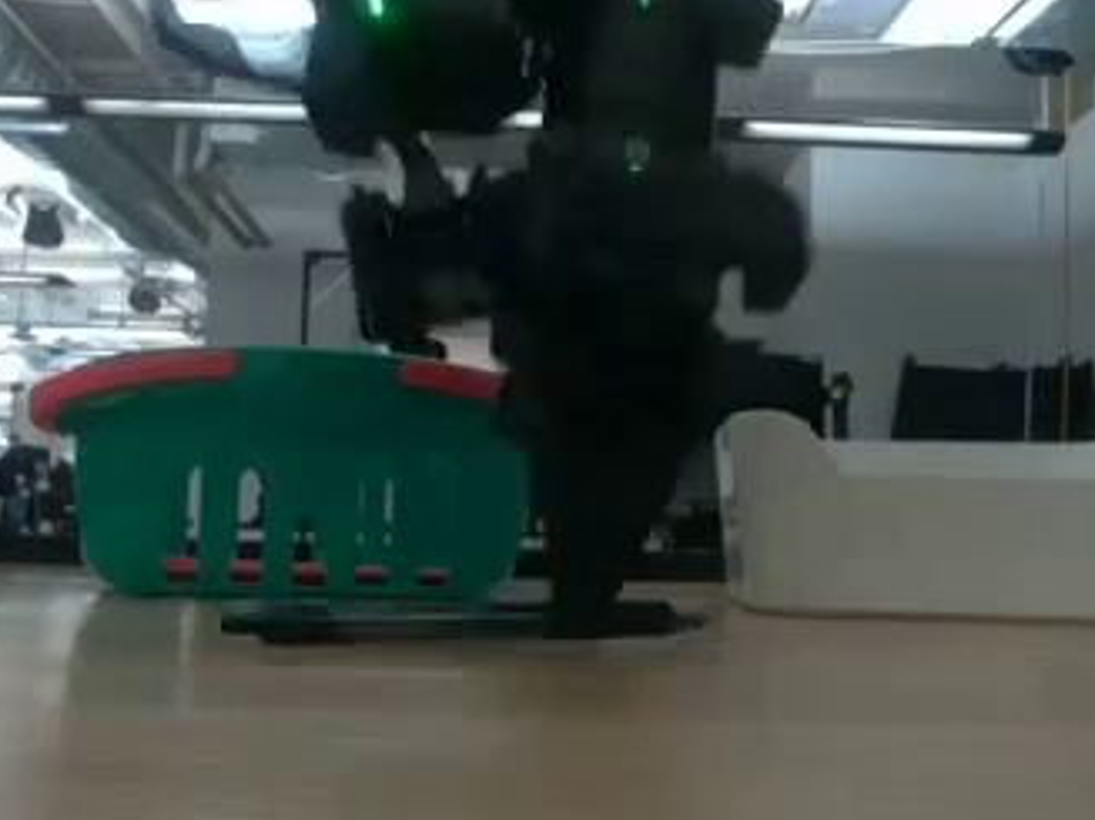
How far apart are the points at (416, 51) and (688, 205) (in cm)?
13.2
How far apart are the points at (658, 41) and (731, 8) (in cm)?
3.7
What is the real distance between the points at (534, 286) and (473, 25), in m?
0.114
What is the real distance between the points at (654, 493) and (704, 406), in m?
0.028
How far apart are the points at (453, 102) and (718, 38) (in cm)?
9.6
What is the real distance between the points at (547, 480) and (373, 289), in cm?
7.7
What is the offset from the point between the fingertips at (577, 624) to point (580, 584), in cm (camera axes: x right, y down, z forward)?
0.1, -1.3, -0.7
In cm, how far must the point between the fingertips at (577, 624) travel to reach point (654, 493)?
4.3
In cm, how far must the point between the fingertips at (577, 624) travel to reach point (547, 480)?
4.5
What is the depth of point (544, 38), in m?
0.381
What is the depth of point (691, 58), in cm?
34.3
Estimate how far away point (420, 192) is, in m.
0.298
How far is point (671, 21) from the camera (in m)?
0.342
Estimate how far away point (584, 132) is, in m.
0.330
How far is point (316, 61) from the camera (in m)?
0.342
